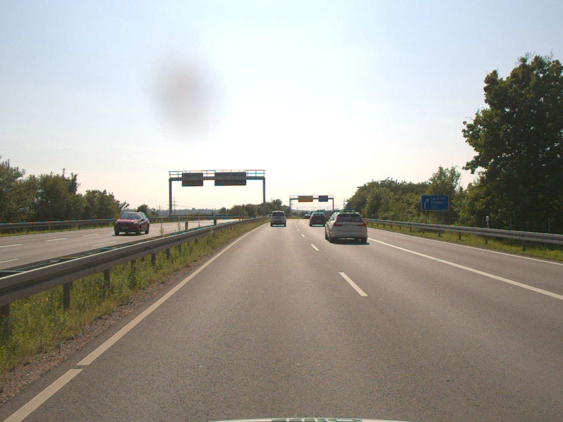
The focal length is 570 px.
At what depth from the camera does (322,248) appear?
76.2ft

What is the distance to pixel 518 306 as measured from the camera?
9240mm

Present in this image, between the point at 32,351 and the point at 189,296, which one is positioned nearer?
the point at 32,351

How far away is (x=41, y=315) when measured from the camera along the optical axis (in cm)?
789

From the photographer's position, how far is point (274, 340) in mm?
6731

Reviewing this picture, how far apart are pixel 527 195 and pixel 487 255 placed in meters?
8.99

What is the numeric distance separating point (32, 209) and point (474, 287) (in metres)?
47.7

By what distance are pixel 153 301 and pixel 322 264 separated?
7.29 meters

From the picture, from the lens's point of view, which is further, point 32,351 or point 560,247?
point 560,247

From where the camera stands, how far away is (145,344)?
21.3 feet

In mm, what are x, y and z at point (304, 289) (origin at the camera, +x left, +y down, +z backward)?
(-456, 1462, -11024)

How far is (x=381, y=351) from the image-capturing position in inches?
245

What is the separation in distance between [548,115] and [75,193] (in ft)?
155

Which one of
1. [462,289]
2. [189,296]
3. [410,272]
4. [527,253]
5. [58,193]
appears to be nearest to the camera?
[189,296]

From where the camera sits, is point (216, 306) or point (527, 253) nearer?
point (216, 306)

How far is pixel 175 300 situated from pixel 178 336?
272 cm

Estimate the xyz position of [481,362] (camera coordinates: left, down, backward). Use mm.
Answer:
(-2038, 1473, -5796)

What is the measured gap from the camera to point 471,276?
13.4 metres

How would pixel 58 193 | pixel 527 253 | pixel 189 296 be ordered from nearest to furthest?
pixel 189 296 → pixel 527 253 → pixel 58 193

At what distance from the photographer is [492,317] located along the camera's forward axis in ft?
27.0

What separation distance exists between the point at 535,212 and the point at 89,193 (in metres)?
53.8

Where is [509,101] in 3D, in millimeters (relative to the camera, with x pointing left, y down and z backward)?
(-11657, -5339, -28886)

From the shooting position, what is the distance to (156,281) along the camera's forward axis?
12231mm
